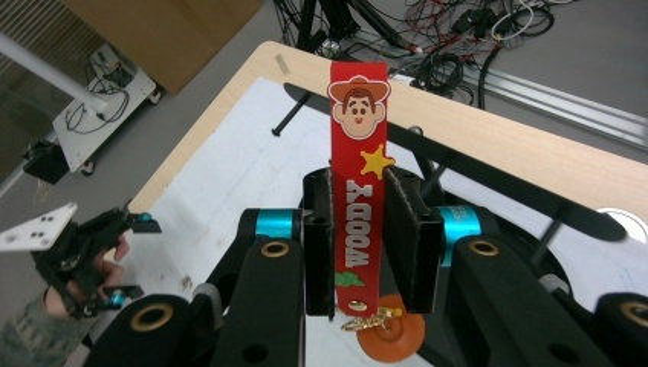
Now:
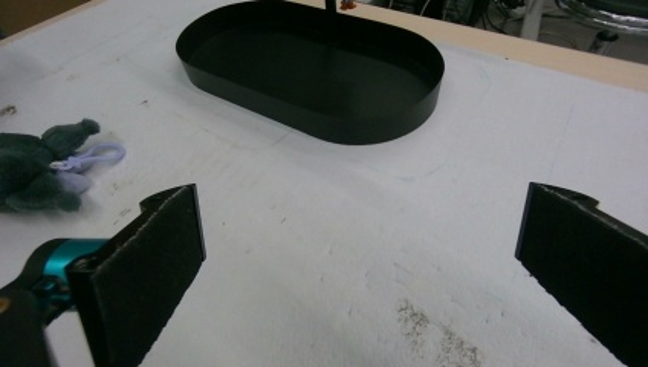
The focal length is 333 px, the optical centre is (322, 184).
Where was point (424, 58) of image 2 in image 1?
[548, 269]
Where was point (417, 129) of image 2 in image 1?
out of view
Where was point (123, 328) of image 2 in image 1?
on the gripper
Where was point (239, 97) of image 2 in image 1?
hidden
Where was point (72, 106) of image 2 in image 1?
hidden
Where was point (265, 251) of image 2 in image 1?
out of view
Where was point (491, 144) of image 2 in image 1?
out of view
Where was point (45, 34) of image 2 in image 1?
[187, 177]
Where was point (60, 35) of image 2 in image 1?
[198, 179]
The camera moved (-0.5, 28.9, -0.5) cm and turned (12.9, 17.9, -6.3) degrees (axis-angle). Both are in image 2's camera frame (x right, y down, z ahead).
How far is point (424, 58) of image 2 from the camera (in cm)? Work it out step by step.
Match in image 1: (548, 269)
Lens distortion: small
With the camera's turn undone = (548, 269) rotated by (-12.9, -17.9, 6.3) degrees = (418, 355)
Disparity in y = 355 - 58 = 297 px
Pixels from centre = 355 - 184 = 171 px
Depth = (focal length · move down - pixels from centre · move ahead) / disparity = (333 · 28.9 - 171 · (-0.5)) / 297 = (9623.7 - (-85.5)) / 297 = 9709.2 / 297 = 32.7 cm
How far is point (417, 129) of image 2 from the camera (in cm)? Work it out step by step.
Match in image 1: out of view, so can't triangulate
Estimated depth ≈ 28.7 cm
